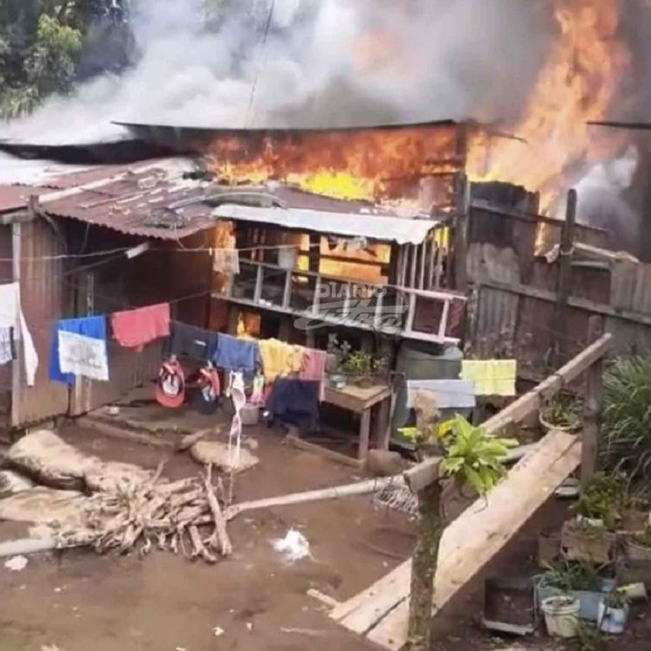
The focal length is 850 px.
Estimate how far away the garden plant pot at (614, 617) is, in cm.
766.4
